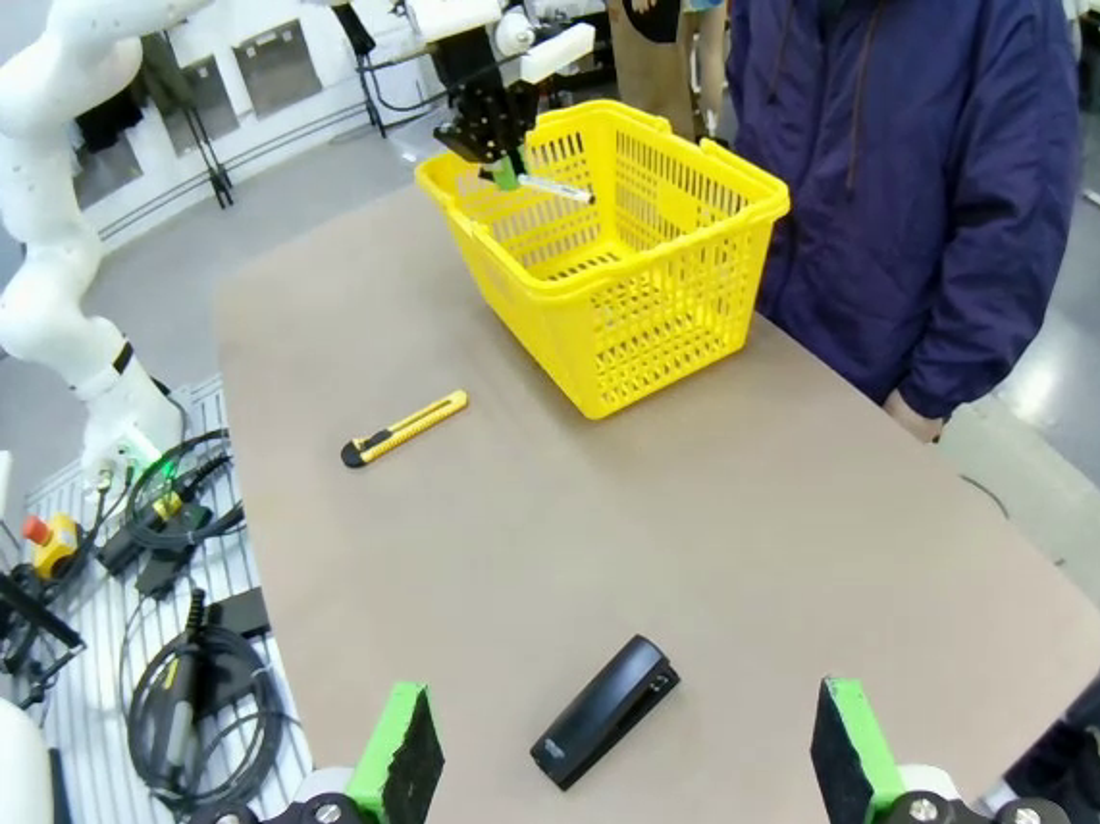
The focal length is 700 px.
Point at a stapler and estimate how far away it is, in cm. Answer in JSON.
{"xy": [607, 711], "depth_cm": 44.5}
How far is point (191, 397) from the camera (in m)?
1.038
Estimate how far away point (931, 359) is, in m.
0.730
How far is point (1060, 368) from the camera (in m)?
1.897
